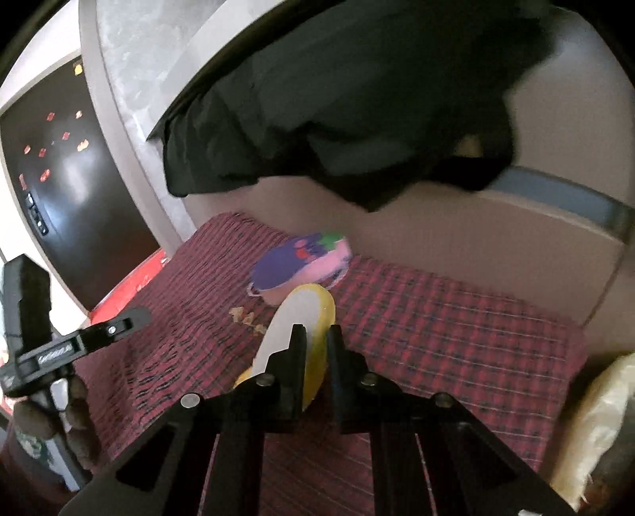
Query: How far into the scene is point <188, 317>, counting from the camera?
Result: 282 mm
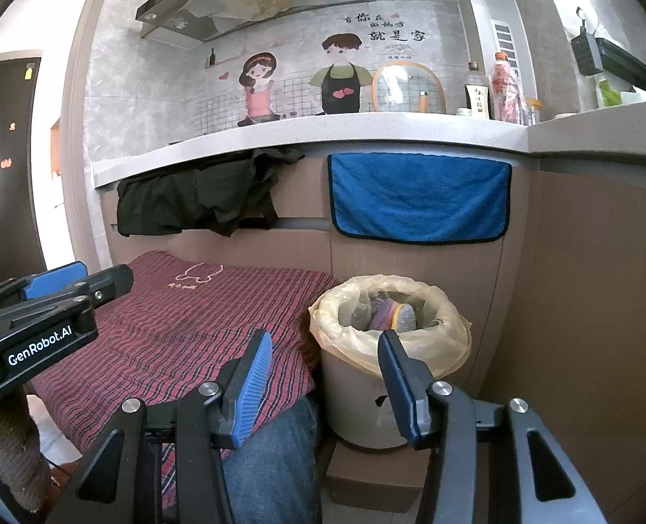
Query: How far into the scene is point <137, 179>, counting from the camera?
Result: 669 mm
